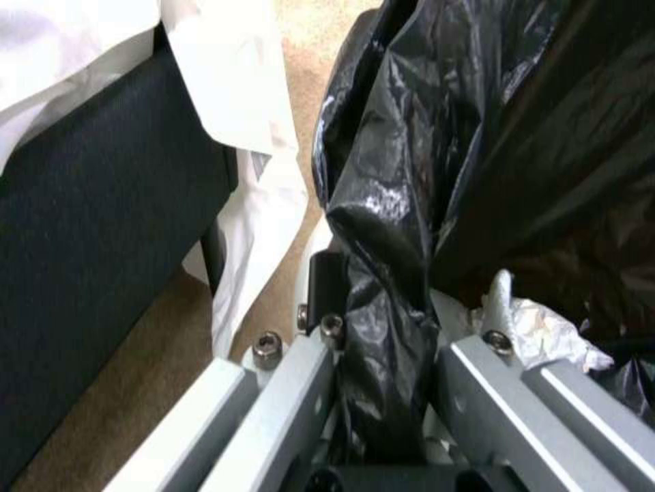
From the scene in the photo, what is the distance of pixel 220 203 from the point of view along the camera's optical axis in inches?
13.81

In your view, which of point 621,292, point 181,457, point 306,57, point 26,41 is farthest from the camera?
point 306,57

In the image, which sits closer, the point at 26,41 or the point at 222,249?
the point at 26,41

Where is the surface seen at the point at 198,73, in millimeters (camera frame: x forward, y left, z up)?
(221, 86, 86)

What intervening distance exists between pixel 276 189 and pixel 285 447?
0.341 m

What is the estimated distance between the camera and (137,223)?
262 millimetres

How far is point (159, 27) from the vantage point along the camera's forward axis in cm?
24.5

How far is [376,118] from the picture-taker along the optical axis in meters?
0.097

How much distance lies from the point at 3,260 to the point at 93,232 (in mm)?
51

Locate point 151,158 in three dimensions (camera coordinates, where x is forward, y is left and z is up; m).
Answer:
(0.252, 0.134, 0.049)

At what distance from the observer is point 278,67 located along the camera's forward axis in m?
0.330

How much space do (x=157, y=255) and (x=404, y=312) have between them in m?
0.266

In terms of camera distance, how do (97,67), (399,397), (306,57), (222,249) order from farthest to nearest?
(306,57), (222,249), (97,67), (399,397)

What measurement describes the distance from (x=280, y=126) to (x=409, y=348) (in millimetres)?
302

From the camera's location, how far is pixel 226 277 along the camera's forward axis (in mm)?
434

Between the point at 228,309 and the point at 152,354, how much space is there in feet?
0.460

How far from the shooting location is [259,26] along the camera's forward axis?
29.5cm

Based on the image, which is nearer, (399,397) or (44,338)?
(399,397)

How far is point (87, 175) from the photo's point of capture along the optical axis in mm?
213

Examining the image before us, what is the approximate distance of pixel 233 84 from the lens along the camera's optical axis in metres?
0.254

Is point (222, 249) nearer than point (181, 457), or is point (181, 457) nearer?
point (181, 457)

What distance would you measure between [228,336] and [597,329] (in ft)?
1.185

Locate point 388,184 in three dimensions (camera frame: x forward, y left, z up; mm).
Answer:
(91, -17, 12)
